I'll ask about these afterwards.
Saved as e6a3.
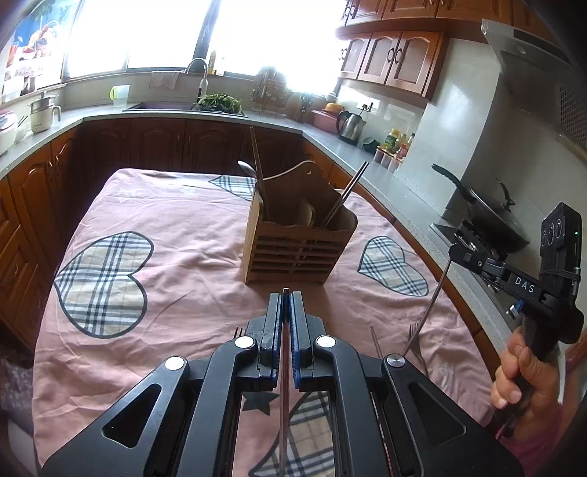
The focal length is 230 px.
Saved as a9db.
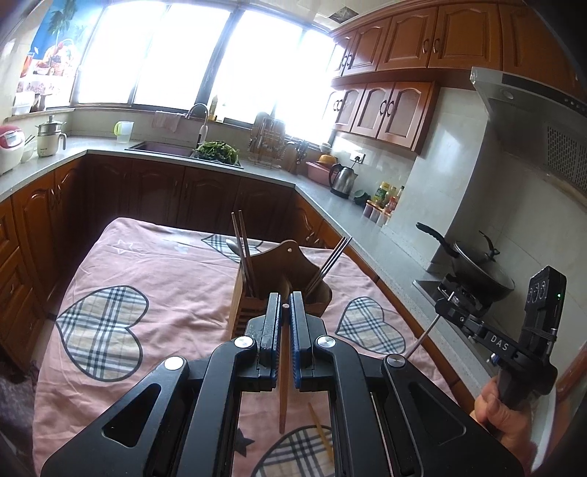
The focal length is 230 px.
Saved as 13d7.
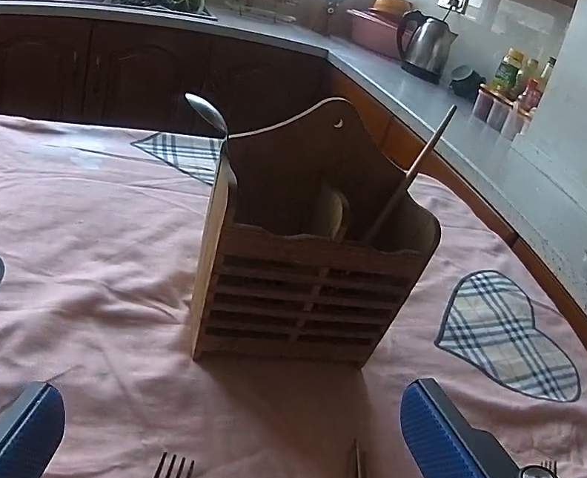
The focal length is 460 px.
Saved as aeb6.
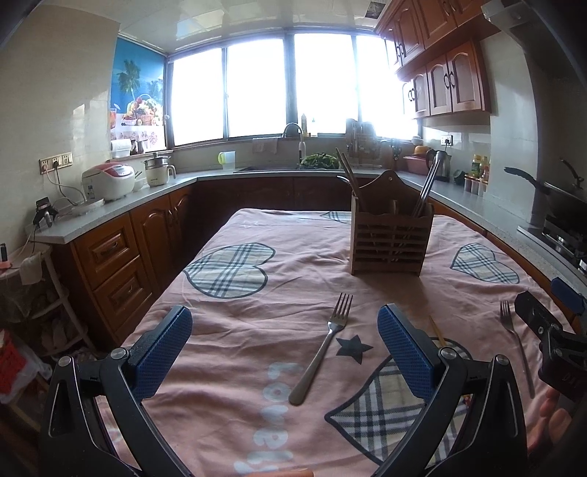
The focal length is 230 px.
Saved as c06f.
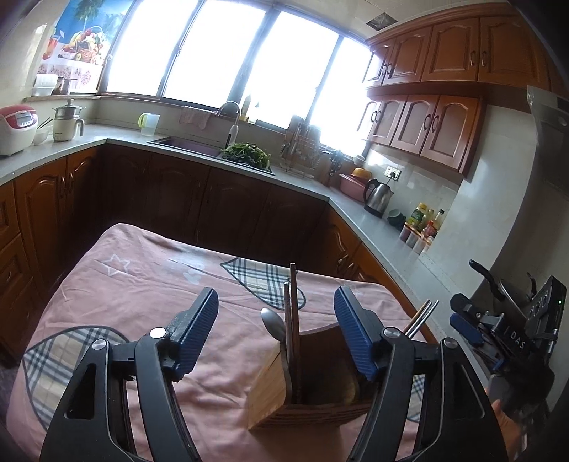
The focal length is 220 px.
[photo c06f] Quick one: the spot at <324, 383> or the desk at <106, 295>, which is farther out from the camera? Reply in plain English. That's the desk at <106, 295>.
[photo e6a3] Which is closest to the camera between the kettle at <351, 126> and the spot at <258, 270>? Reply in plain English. The spot at <258, 270> is nearer the lens.
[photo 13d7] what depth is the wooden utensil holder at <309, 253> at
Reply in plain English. 279 millimeters or so.
